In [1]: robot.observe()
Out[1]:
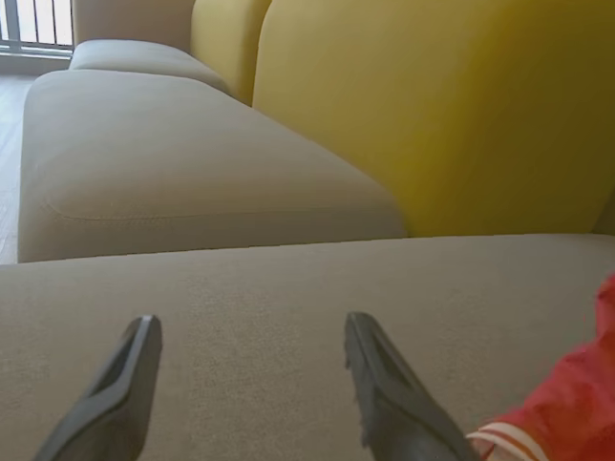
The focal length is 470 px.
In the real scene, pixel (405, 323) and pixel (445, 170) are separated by 45.2 cm, point to point.
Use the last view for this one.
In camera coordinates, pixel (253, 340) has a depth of 29.1 cm.
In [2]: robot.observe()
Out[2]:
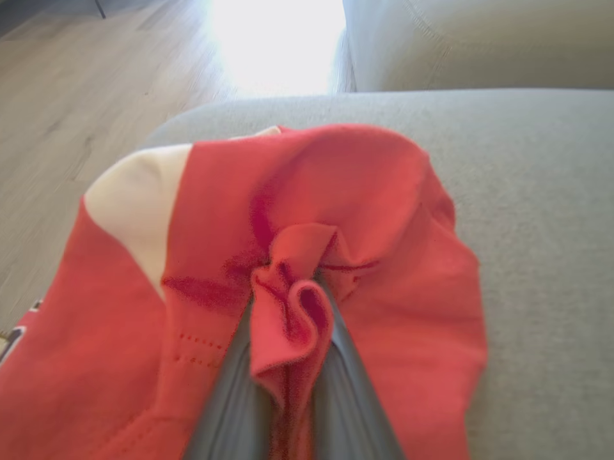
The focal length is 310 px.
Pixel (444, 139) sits 19.8 cm from the camera.
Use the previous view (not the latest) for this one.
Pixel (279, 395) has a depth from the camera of 25.2 cm.
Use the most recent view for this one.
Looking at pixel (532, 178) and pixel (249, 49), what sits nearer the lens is pixel (532, 178).
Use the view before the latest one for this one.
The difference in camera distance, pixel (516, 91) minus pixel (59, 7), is -208.0 cm.
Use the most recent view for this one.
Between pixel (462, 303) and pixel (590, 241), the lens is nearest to pixel (462, 303).
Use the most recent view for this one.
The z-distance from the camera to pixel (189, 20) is 131.0 cm.
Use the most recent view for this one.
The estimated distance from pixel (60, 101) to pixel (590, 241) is 134.4 cm.
